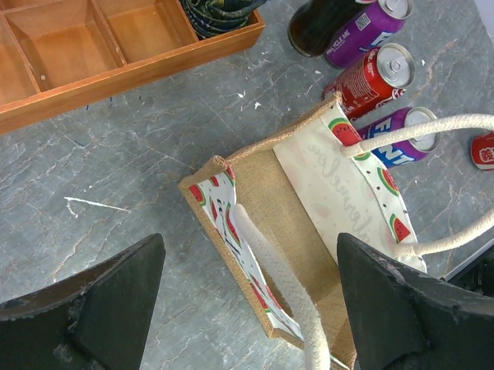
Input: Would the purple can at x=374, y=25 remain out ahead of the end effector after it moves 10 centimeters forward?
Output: Yes
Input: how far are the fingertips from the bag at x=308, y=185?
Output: 25.5 centimeters
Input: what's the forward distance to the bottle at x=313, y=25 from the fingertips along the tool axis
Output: 30.8 centimeters
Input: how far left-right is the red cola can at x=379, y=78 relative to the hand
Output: 14.4 centimeters right
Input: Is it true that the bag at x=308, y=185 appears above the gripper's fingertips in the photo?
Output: Yes
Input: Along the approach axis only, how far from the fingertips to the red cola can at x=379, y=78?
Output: 24.6 centimeters
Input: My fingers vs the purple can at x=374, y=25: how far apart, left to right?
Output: 14.8 centimeters right
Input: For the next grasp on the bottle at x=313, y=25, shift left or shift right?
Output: Right
